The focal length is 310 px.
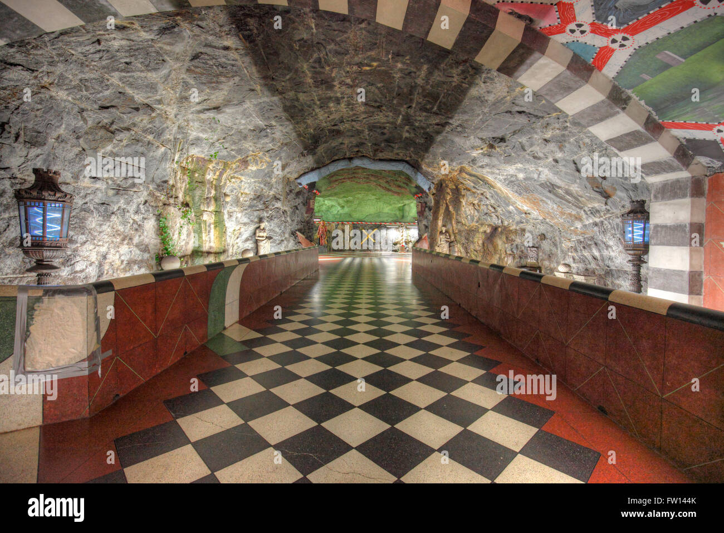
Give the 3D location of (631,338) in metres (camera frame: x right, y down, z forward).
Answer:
(1.63, 0.43, 1.87)

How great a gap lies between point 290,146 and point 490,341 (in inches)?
375

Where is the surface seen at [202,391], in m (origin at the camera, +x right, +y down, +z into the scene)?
(-1.24, 0.97, 2.39)

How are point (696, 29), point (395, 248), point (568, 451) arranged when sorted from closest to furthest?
1. point (568, 451)
2. point (696, 29)
3. point (395, 248)

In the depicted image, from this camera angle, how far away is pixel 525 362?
2998mm

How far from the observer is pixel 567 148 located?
20.8 ft

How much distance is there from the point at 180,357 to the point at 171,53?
5.41 metres

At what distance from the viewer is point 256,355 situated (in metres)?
3.18

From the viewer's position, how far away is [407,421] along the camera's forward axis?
2016 millimetres

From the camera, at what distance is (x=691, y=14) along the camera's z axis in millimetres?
3189

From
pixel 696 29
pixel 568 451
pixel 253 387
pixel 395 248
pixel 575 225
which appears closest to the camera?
pixel 568 451

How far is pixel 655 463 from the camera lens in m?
1.60

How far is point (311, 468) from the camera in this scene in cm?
156

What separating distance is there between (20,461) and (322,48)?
685 cm

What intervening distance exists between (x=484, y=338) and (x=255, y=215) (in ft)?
36.7

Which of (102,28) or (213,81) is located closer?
(102,28)

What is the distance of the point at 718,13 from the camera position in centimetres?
313

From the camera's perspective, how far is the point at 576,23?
3.61 meters

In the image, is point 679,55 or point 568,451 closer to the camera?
point 568,451

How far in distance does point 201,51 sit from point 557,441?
24.0 ft

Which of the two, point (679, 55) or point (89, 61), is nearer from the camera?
point (679, 55)

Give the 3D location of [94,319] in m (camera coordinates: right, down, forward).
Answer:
(-1.78, 0.35, 2.05)

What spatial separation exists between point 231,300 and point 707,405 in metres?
4.41
